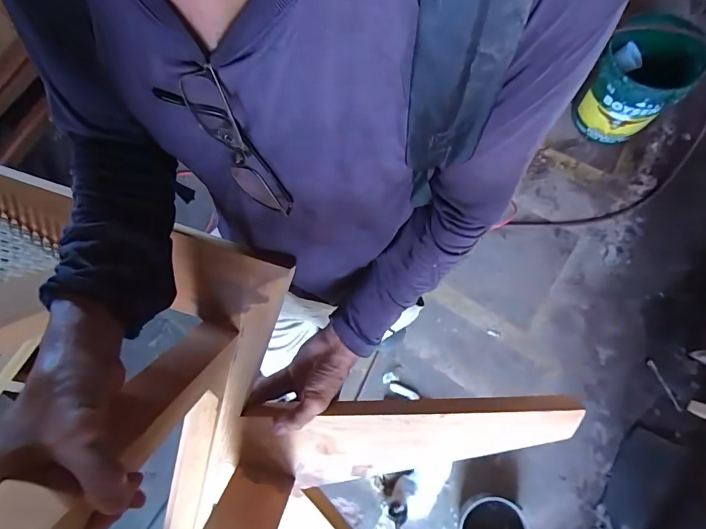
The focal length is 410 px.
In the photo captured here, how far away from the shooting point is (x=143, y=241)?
14.76 inches

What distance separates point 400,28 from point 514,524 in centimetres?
142.0

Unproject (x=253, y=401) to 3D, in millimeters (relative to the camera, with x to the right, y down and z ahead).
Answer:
(-132, 182, 543)

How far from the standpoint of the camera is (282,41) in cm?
22.1

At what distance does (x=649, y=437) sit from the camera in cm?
133.8

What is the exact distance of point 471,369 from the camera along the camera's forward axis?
1372 mm

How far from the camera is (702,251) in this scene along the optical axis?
1442mm

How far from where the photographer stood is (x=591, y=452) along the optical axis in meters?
1.30

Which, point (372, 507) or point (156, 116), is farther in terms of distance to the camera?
point (372, 507)

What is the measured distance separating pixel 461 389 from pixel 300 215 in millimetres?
1150

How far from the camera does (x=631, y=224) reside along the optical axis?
4.729 ft

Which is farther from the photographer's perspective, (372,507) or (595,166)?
(595,166)

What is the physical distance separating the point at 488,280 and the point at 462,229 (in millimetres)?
1118

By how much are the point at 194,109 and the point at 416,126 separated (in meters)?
0.15

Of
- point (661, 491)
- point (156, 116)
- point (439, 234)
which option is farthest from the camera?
point (661, 491)

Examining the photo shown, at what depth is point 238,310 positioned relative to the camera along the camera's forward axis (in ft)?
1.58

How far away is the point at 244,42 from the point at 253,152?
3.64 inches

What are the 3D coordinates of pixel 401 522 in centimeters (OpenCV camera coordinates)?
(14.5, 77.6, 123.1)

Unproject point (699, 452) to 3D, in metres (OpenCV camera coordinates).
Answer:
(1.088, 0.590, 1.281)

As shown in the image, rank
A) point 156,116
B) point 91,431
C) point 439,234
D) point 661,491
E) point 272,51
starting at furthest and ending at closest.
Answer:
point 661,491
point 439,234
point 156,116
point 91,431
point 272,51

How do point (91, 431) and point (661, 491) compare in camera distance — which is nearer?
point (91, 431)

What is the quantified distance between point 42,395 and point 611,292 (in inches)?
63.29

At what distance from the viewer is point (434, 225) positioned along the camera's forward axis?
0.43 m
